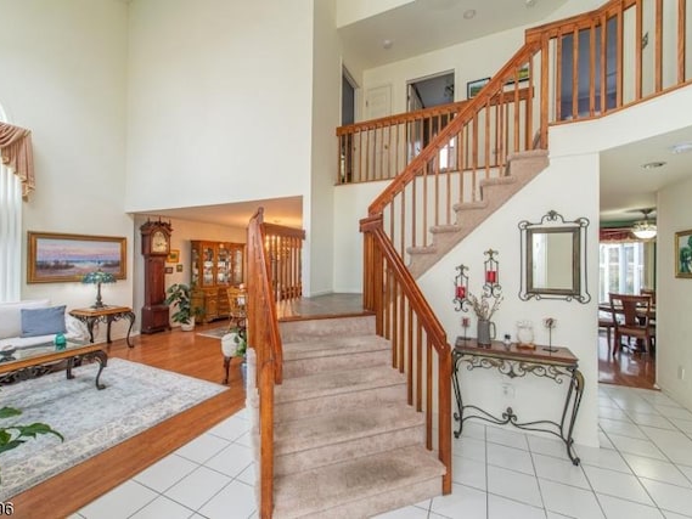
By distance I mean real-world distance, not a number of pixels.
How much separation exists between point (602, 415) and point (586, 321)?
128 centimetres

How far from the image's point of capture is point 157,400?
11.2 ft

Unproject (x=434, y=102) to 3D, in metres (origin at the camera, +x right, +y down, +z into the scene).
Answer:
(1.95, -3.47, 7.01)

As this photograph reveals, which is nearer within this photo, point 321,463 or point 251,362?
point 321,463

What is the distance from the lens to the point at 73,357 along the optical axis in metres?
3.83

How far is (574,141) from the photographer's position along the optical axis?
2.78 m

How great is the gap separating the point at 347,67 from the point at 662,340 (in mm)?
6131

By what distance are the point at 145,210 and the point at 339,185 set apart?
3804mm

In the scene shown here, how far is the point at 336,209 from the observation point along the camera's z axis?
15.8ft

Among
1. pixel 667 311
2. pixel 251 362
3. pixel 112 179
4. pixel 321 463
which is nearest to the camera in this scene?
pixel 321 463

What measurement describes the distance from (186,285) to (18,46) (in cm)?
483

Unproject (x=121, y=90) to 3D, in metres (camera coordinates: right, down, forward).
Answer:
(-4.33, -3.24, 5.89)

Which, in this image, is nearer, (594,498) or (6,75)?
(594,498)

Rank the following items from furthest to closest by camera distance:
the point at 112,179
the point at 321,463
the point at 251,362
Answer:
the point at 112,179, the point at 251,362, the point at 321,463

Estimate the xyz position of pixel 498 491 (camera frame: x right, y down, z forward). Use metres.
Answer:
(1.03, 1.57, 2.16)

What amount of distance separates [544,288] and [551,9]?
4799mm

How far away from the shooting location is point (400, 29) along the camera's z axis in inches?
207

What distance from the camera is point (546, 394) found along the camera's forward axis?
9.46ft

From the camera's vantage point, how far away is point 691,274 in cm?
341

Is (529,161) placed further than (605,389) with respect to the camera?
No

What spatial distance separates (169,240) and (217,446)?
5288mm

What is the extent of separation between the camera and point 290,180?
171 inches

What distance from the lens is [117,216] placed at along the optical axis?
19.3ft
